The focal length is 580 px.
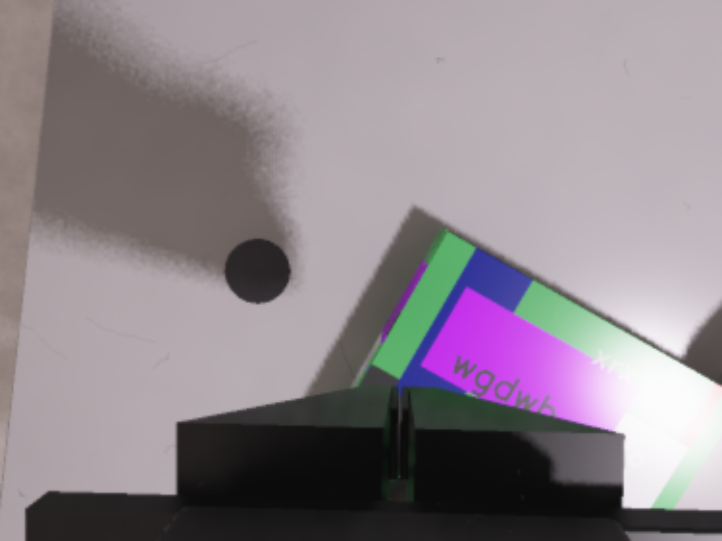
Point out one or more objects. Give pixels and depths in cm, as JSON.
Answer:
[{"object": "coin", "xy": [257, 270], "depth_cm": 22.5}]

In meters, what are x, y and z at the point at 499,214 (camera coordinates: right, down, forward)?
(0.053, -0.021, 0.217)

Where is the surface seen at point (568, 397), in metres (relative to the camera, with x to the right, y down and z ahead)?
(0.075, 0.045, 0.205)

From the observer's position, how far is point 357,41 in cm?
21.3

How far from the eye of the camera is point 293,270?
22.6cm

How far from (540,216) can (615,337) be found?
0.170 ft

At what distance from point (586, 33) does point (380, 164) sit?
91mm

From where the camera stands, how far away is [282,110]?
0.715 ft

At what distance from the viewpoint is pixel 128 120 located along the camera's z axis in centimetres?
22.3

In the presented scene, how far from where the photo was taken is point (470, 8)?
0.682ft

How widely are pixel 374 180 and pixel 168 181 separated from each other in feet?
0.260

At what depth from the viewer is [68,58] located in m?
0.221

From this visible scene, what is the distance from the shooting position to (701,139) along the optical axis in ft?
0.683

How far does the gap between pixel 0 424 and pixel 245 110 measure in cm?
108.9

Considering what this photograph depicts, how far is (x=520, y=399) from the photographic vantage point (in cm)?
20.7
